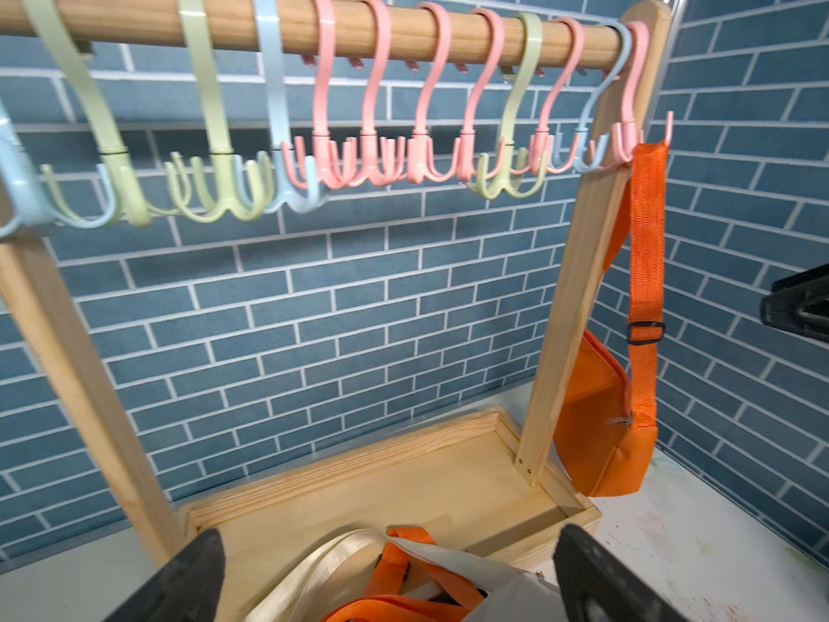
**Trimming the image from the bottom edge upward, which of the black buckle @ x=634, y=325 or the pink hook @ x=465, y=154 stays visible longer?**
the pink hook

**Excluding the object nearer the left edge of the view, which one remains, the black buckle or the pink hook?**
the black buckle

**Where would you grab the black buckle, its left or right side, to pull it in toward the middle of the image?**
left

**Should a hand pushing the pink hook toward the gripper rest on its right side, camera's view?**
yes

